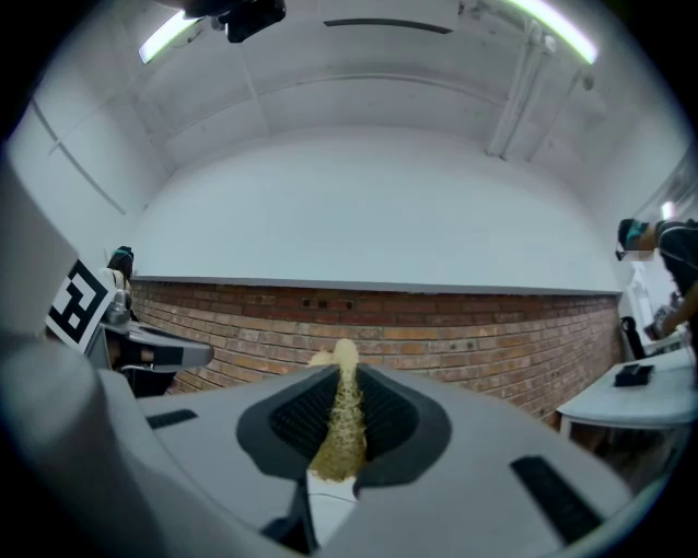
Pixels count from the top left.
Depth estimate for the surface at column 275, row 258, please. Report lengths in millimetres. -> 661 mm from the camera.
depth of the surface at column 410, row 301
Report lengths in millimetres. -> 693 mm.
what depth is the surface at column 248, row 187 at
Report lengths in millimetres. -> It's roughly 917 mm from the lens.
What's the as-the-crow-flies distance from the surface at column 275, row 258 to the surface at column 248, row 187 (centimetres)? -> The distance is about 67.5 cm.
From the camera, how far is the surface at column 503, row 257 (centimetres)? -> I'd say 60.9 cm.
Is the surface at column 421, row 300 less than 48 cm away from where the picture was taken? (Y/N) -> N
